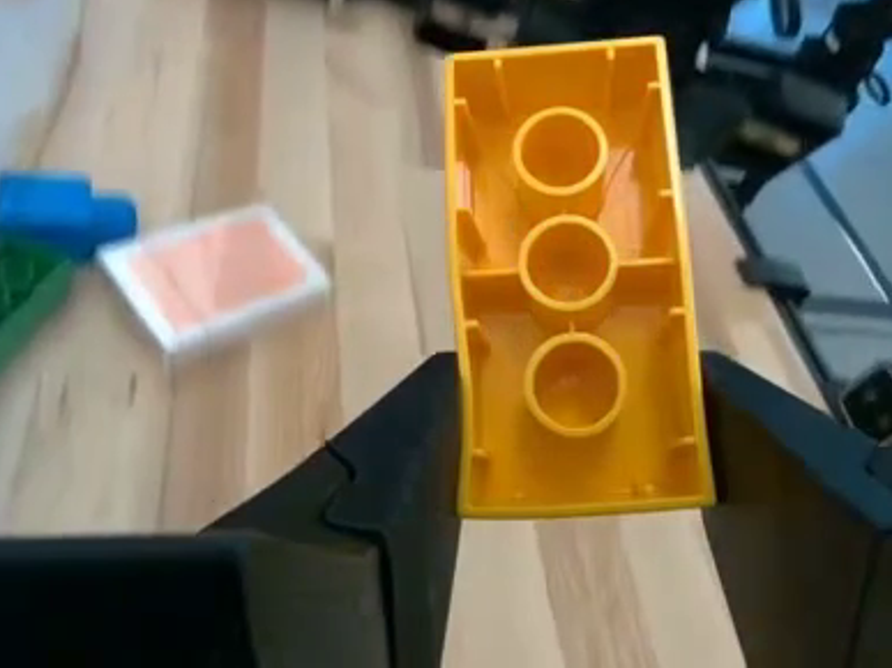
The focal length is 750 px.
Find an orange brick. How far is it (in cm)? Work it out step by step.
Position in the image: (575, 277)
Endpoints: (560, 46), (588, 515)
Span in pixels = sqrt((588 - 560)^2 + (515 - 46)^2) = 470 px
Physical span: about 6.5 cm
Distance from the camera = focal length * physical span / span in pixels = 750 * 6.5 / 470 = 10.4 cm
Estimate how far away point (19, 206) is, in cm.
33.7
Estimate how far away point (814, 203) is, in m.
2.52
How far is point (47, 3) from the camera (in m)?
0.39
